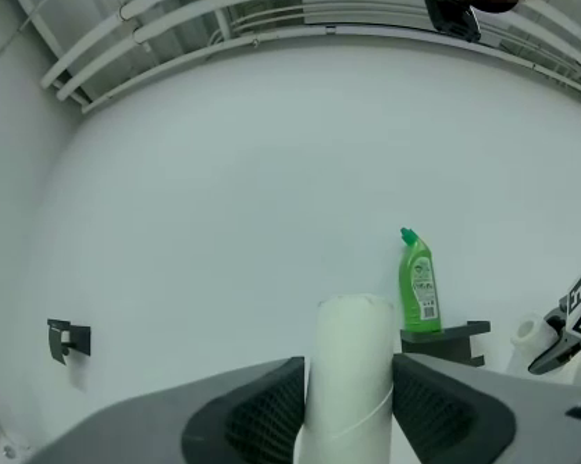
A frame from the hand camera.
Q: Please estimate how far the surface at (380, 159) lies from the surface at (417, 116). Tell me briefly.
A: Looks like 27.4 cm.
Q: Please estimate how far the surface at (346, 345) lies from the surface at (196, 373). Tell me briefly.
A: Looks like 53.2 cm.
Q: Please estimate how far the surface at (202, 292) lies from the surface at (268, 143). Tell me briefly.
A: Looks like 48.5 cm.
